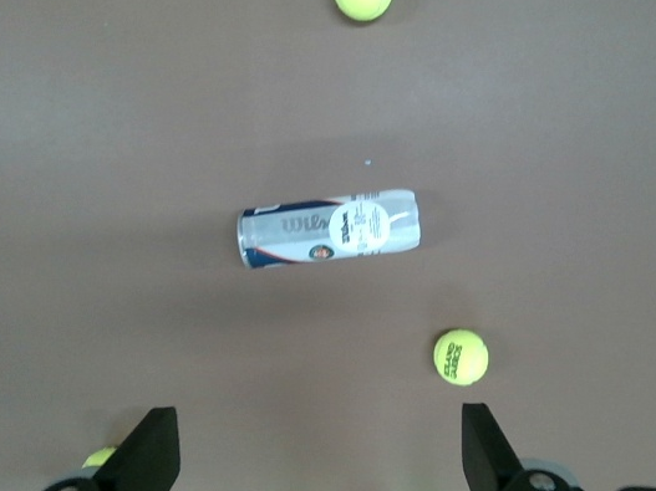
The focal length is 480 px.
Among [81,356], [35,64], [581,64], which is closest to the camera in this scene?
[581,64]

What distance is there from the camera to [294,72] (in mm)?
589

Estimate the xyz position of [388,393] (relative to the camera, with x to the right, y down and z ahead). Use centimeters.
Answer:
(8.5, 20.5, 66.7)

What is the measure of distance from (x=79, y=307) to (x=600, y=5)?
77.0 centimetres

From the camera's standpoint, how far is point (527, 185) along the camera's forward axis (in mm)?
592

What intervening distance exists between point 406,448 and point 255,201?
405 millimetres

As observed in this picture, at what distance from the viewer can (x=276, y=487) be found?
0.714 metres

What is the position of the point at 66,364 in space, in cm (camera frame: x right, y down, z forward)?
(-36.8, 16.9, 69.8)

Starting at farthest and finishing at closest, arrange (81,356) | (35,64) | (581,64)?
(81,356) → (35,64) → (581,64)

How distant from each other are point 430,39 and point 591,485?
0.654 m

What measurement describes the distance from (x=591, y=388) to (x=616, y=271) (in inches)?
6.56

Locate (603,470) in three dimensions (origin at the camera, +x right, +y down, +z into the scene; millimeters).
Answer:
(391, 321, 665)

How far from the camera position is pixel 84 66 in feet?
1.996

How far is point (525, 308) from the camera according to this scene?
625 millimetres

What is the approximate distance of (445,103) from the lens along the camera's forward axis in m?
0.581

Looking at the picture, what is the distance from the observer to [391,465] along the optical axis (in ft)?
2.267

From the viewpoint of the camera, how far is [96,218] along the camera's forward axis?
0.648 metres

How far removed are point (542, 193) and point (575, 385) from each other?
0.272 meters

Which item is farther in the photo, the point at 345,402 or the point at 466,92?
the point at 345,402

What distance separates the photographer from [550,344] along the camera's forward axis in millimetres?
633

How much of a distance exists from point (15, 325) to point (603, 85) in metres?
0.837

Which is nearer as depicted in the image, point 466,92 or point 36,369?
point 466,92

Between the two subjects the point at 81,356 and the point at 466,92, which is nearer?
the point at 466,92
